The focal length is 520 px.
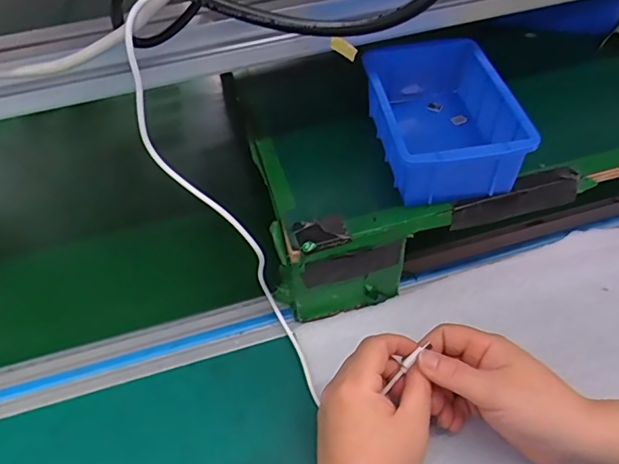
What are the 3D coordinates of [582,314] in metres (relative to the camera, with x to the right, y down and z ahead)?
(0.231, 0.070, 0.442)

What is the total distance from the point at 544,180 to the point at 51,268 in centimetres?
47.4

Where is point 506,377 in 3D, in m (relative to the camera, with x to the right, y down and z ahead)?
(0.127, 0.095, 0.339)

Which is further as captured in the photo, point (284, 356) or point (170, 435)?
point (284, 356)

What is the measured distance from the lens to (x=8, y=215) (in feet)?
1.989

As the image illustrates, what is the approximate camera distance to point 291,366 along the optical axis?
0.427 meters

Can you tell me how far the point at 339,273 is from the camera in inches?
16.21

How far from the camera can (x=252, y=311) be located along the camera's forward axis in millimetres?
467

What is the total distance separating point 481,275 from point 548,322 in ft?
0.217

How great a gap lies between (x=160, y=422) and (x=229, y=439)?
58 millimetres

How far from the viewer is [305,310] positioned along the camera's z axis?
0.443 m

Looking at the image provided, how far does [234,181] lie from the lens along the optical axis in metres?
0.581

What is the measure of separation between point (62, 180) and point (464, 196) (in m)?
0.467

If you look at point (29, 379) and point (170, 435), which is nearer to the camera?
point (170, 435)

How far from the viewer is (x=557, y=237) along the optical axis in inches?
20.12

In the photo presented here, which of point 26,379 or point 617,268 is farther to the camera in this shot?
point 617,268

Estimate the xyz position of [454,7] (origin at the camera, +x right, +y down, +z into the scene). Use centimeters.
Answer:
(11.8, -18.4, 42.8)

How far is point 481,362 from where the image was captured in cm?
35.7

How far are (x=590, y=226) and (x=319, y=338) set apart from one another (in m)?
0.295

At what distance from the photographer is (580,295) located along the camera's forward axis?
1.495 ft

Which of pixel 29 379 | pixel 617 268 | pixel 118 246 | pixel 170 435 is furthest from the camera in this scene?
pixel 118 246

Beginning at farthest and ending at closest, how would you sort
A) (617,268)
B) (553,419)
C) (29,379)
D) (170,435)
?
(617,268) → (29,379) → (170,435) → (553,419)

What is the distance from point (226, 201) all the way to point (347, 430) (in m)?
0.327
